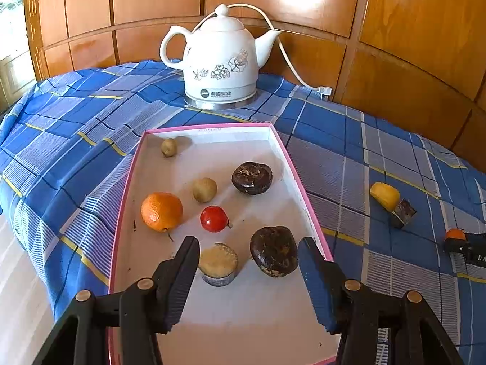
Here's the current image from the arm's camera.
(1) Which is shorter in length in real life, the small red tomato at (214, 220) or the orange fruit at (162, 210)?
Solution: the small red tomato
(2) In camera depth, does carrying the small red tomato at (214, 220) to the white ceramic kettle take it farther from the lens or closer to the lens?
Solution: farther
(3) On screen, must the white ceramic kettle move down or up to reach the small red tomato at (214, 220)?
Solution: down
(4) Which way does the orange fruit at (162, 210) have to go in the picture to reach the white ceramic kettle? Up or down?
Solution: up
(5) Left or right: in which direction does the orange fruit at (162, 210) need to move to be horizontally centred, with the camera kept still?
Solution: right
